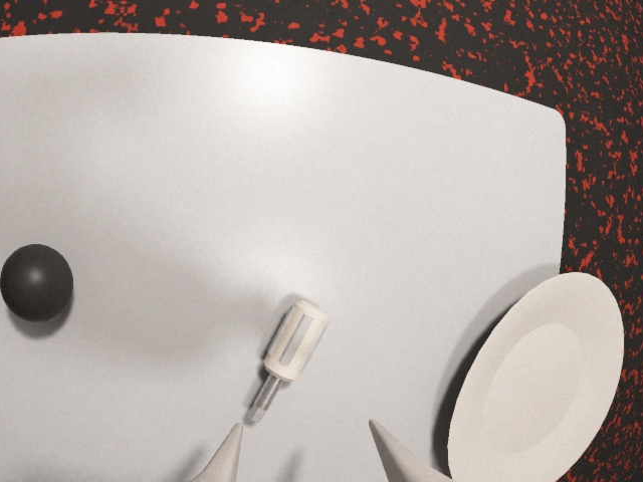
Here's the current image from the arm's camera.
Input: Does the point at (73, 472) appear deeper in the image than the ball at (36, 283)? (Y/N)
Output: Y.
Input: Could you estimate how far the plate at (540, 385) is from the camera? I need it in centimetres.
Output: About 30.7cm.
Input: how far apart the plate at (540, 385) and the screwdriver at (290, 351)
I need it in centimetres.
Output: About 23.2cm.
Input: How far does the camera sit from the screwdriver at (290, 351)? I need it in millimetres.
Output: About 221mm.
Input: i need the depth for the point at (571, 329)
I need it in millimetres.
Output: About 312mm.
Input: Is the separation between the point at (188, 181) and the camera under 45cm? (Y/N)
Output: Y.
